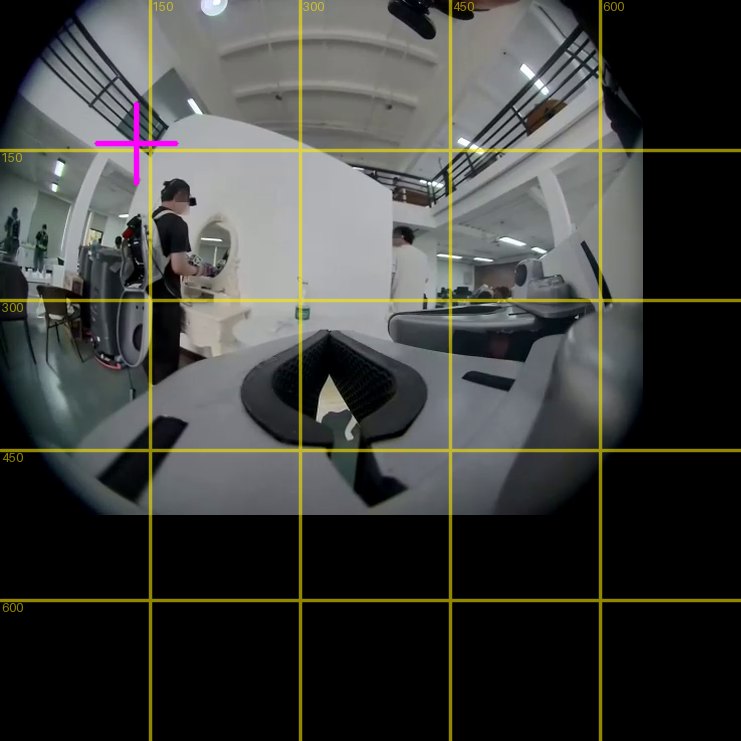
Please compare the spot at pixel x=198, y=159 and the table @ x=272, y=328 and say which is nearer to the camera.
The table @ x=272, y=328 is nearer.

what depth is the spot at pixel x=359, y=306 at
Estimated at 4.2 feet.

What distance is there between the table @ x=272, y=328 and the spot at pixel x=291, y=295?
Roughly 1.4 feet.

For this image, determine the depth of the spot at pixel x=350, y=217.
About 4.5 feet.

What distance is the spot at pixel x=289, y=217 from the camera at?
Close to 4.5 feet.

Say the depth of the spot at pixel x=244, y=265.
I'd say 4.3 feet.

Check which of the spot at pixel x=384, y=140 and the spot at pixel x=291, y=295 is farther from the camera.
My answer is the spot at pixel x=384, y=140.

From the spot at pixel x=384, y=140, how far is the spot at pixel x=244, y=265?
Close to 18.2 feet.

